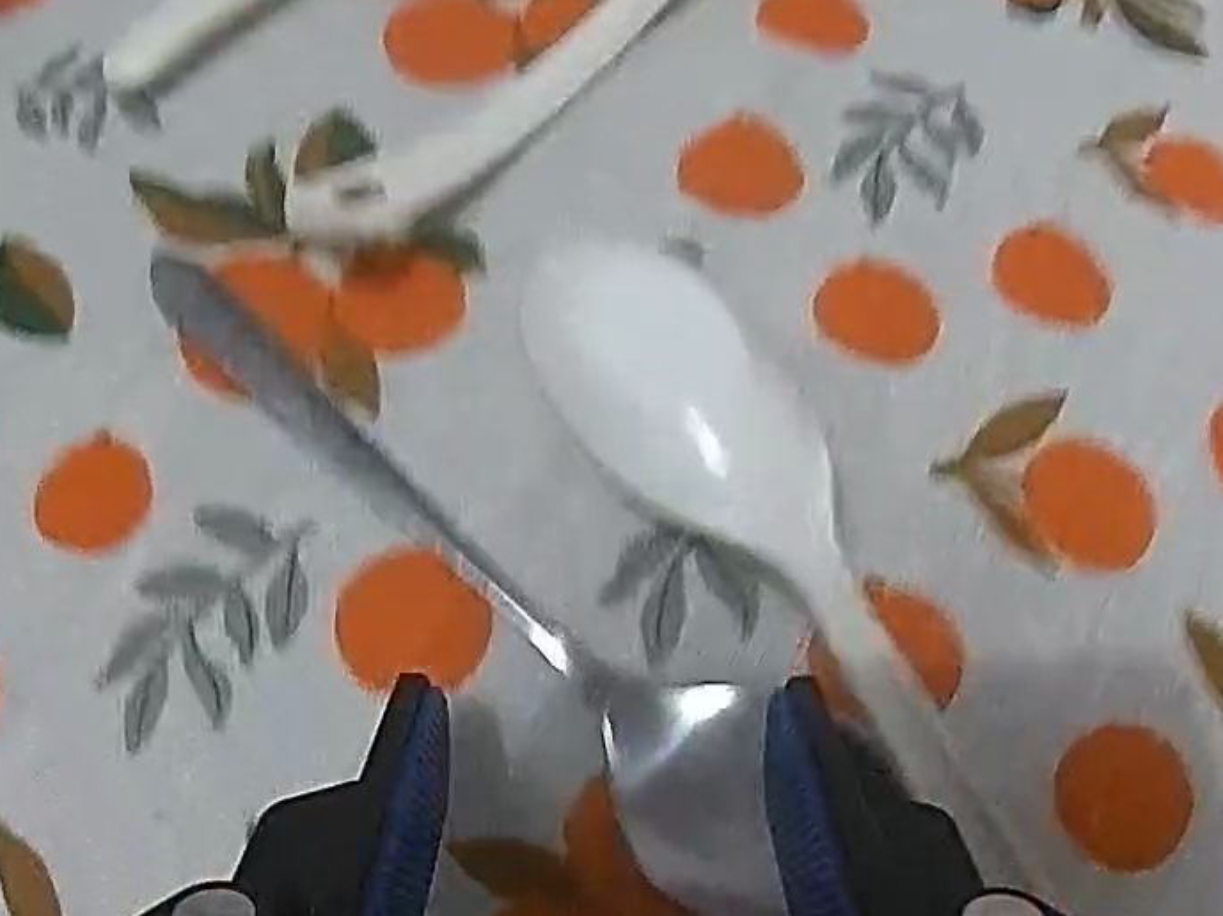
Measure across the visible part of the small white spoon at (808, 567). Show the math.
Real span ≈ 9.2 cm
Edges: (554, 250), (954, 748)
Apparent span = √((954 - 554)² + (748 - 250)²) = 639 px
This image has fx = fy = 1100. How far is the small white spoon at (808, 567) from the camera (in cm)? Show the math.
Distance from the camera = focal length × real span / apparent span = 1100 × 9.2 / 639 = 15.8 cm
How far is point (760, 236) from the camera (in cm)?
17.0
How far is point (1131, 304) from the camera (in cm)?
16.6
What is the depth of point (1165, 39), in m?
0.197
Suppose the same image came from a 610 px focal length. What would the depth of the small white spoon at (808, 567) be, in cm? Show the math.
Distance from the camera = focal length × real span / apparent span = 610 × 9.2 / 639 = 8.8 cm
